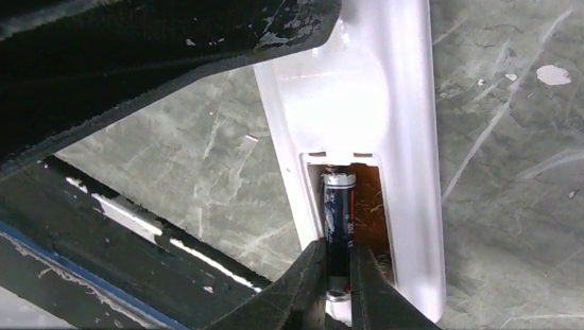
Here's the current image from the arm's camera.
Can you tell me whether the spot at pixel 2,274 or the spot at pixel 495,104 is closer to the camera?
The spot at pixel 495,104
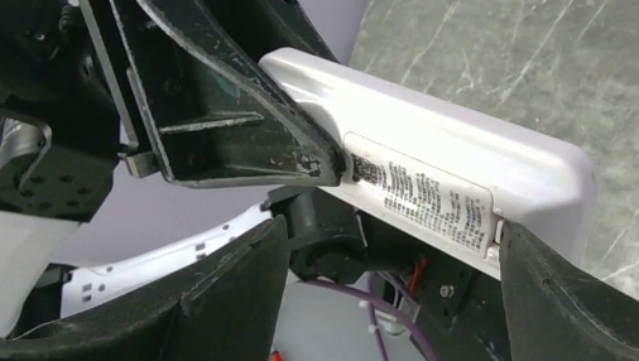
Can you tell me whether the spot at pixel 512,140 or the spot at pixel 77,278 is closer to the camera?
The spot at pixel 512,140
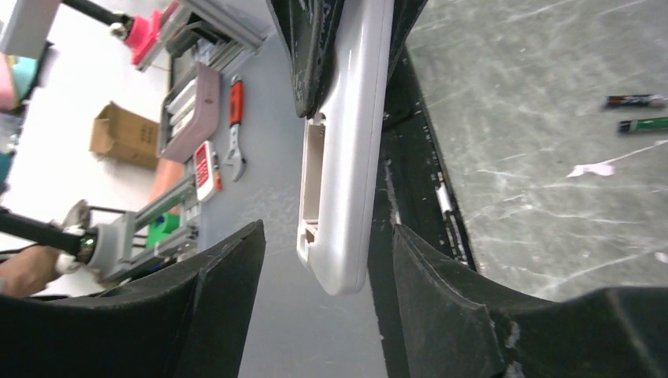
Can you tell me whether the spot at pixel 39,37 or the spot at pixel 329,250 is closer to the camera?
The spot at pixel 329,250
